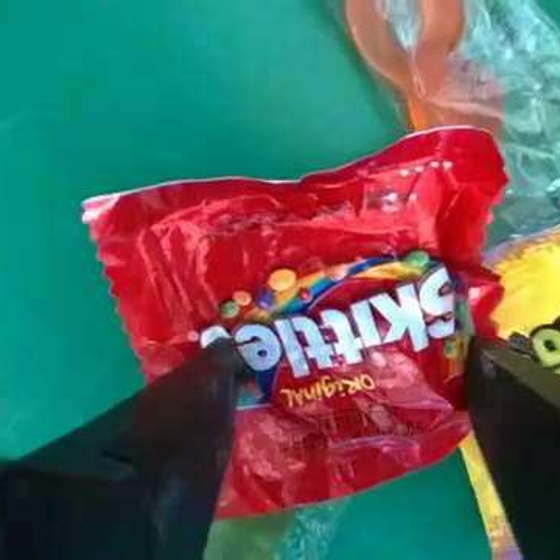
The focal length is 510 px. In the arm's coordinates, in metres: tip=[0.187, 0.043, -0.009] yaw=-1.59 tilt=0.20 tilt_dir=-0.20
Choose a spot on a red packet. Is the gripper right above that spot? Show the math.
Red packet: pixel (322, 335)
Where the gripper would land: (354, 363)
Offset right in the image ≈ -0.008 m
Offset up in the image ≈ 0.011 m
Image right, in the arm's axes = (cos(yaw), sin(yaw)) = (cos(-1.59), sin(-1.59)) = (-0.019, -1.000)
Image up, in the arm's axes = (-sin(yaw), cos(yaw)) = (1.000, -0.019)
Move = offset right · image right + offset up · image up = -0.008 · (-0.019, -1.000) + 0.011 · (1.000, -0.019) = (0.011, 0.008) m
Target = tip + move = (0.187, 0.043) + (0.011, 0.008) = (0.198, 0.051) m
Distance to move = √(0.011² + 0.008²) = 0.014 m
Lined up (within 0.02 m)? 0.014 < 0.02, so yes
